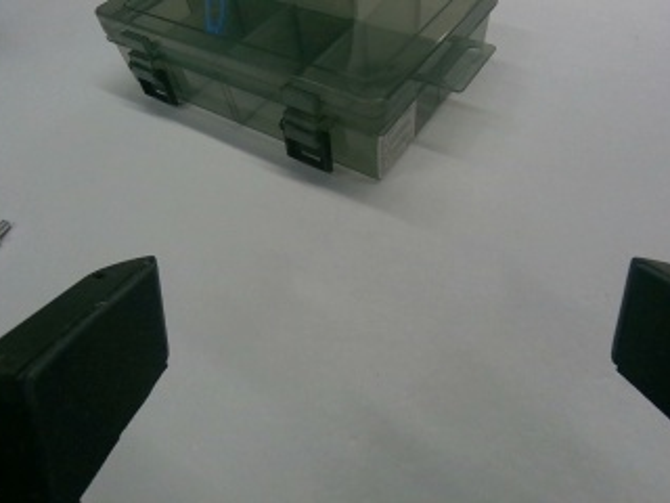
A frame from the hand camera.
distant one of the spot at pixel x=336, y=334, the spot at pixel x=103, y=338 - The spot at pixel x=336, y=334.
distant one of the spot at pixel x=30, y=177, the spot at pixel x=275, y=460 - The spot at pixel x=30, y=177.
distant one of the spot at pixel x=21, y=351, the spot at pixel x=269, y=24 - The spot at pixel x=269, y=24.
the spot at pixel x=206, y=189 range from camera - 10 inches.
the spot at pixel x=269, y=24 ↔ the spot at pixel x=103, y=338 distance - 9 inches.
